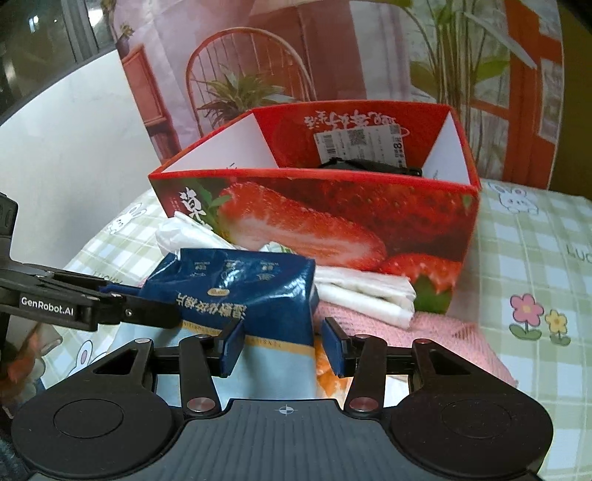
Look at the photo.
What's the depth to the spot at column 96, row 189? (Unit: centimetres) 101.3 centimetres
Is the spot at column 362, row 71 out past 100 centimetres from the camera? No
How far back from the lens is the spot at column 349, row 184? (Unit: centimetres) 17.2 centimetres
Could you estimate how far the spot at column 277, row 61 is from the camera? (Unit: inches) 19.7 inches
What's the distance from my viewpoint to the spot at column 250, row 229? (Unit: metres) 0.252 metres
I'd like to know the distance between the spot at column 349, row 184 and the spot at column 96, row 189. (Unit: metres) 1.243 metres
